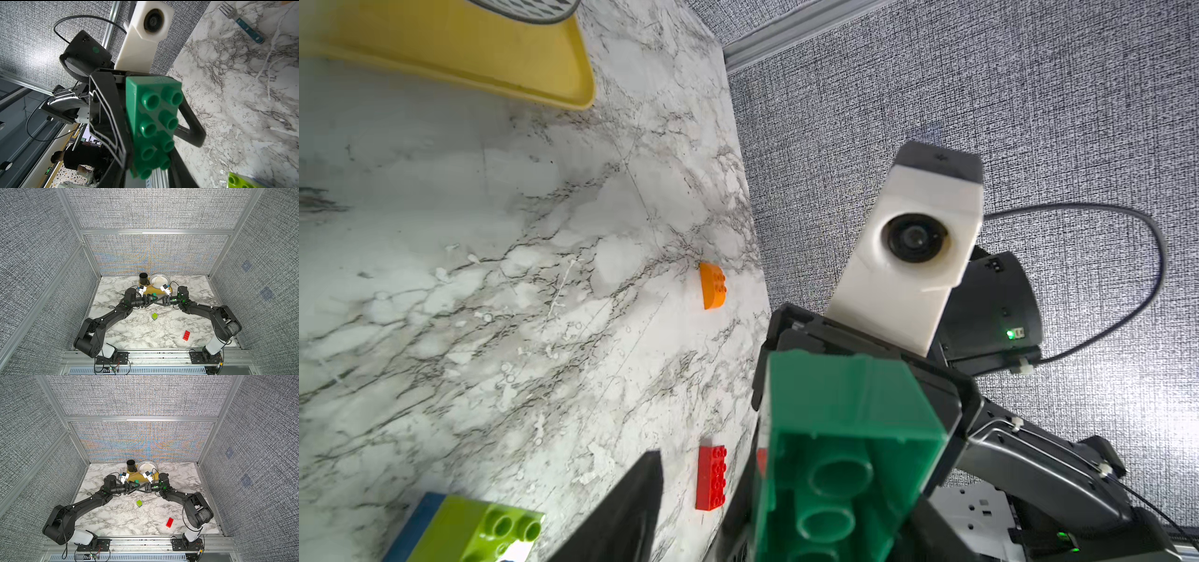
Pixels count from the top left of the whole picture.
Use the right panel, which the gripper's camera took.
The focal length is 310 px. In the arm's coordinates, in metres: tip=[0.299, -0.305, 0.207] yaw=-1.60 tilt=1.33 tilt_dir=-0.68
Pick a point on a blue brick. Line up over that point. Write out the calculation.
Blue brick: pixel (417, 534)
Spot straight below the gripper: (413, 453)
Offset right in the image ≈ 0.007 m
Offset up in the image ≈ -0.032 m
Image right, in the arm's axes = (cos(yaw), sin(yaw)) = (cos(-1.60), sin(-1.60)) = (-0.029, -1.000)
Image up, in the arm's axes = (-sin(yaw), cos(yaw)) = (1.000, -0.029)
Move = offset right × image right + offset up × image up = 0.007 × (-0.029, -1.000) + (-0.032) × (1.000, -0.029) = (-0.032, -0.006) m
Goal = tip + move = (0.299, -0.305) + (-0.032, -0.006) = (0.267, -0.311) m
Length of the move = √((-0.032)² + (-0.006)²) = 0.033 m
Lined up before moving (within 0.02 m)? 0.033 ≥ 0.02, so no
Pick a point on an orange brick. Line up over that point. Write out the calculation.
Orange brick: pixel (713, 286)
Spot straight below the gripper: (413, 453)
Offset right in the image ≈ 0.241 m
Offset up in the image ≈ 0.182 m
Image right, in the arm's axes = (cos(yaw), sin(yaw)) = (cos(-1.60), sin(-1.60)) = (-0.029, -1.000)
Image up, in the arm's axes = (-sin(yaw), cos(yaw)) = (1.000, -0.029)
Move = offset right × image right + offset up × image up = 0.241 × (-0.029, -1.000) + 0.182 × (1.000, -0.029) = (0.175, -0.246) m
Goal = tip + move = (0.299, -0.305) + (0.175, -0.246) = (0.474, -0.551) m
Length of the move = √(0.175² + (-0.246)²) = 0.302 m
Lined up before moving (within 0.02 m)? 0.302 ≥ 0.02, so no
